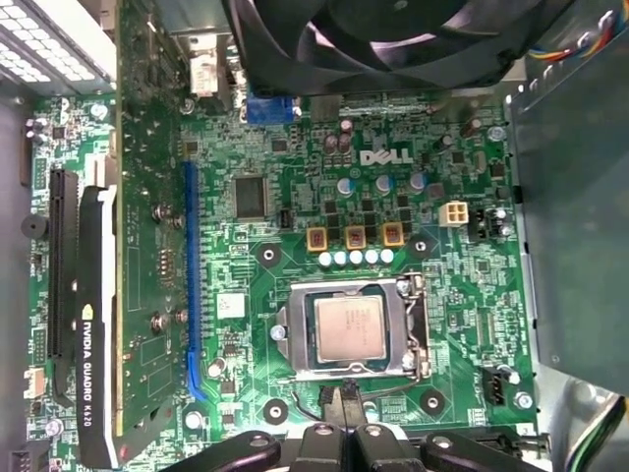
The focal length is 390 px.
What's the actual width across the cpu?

About 3.2 cm, judging by the image.

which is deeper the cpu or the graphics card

The farther one is the cpu.

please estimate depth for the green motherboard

Somewhere near 19.5 cm.

